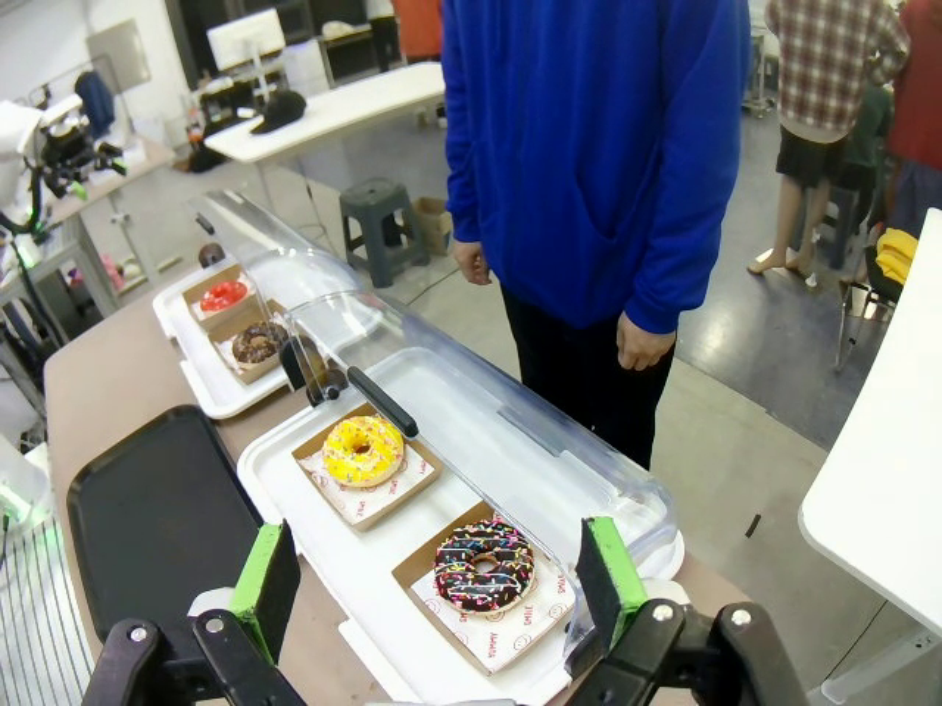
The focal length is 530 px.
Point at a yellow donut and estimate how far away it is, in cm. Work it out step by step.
Pixel: (364, 449)
Edges: (323, 451), (404, 451)
Size in pixels = 404 - 323 = 81 px
Actual size ≈ 9.5 cm
Depth = focal length * actual size / size in pixels = 530 * 9.5 / 81 = 62.2 cm
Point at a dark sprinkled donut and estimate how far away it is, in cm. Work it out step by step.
Pixel: (489, 540)
Edges: (434, 567), (533, 567)
Size in pixels = 533 - 434 = 99 px
Actual size ≈ 9.2 cm
Depth = focal length * actual size / size in pixels = 530 * 9.2 / 99 = 49.3 cm
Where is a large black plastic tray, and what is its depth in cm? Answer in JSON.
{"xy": [165, 522], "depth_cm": 58.0}
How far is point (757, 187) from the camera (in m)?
2.876
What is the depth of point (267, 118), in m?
1.873
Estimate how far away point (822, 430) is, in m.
1.524
